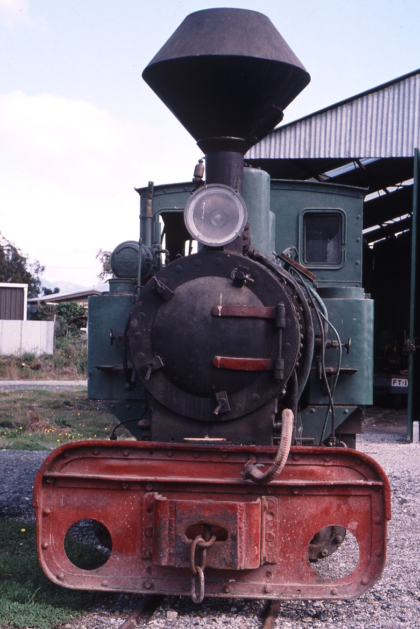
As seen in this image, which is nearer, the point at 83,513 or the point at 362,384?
the point at 83,513

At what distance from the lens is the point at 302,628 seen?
308cm

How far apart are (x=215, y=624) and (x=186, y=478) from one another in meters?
0.73

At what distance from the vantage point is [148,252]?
426 centimetres

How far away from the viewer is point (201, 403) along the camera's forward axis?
3.41m

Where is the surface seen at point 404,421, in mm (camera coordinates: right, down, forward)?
(3823, 2102, 12232)

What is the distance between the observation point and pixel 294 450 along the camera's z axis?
10.3 feet

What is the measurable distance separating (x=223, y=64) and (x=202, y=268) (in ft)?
3.77

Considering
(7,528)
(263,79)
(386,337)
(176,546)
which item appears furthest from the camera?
(386,337)

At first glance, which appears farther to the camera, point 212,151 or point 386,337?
point 386,337

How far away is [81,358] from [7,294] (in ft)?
25.5

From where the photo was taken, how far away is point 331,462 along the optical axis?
318 centimetres

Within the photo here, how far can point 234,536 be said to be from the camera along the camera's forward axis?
299 cm

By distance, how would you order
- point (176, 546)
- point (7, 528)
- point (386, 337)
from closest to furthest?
1. point (176, 546)
2. point (7, 528)
3. point (386, 337)

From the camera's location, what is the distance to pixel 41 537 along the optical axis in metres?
3.16

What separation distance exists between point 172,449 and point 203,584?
65cm

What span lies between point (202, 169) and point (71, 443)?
5.94 ft

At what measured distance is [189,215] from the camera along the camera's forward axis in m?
3.40

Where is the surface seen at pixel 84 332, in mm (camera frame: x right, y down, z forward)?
(-5272, 744, 26084)

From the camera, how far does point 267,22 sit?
3.78 m

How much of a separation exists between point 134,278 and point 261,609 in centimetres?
227

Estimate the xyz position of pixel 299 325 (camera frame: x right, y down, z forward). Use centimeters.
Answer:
(49, 6, 341)
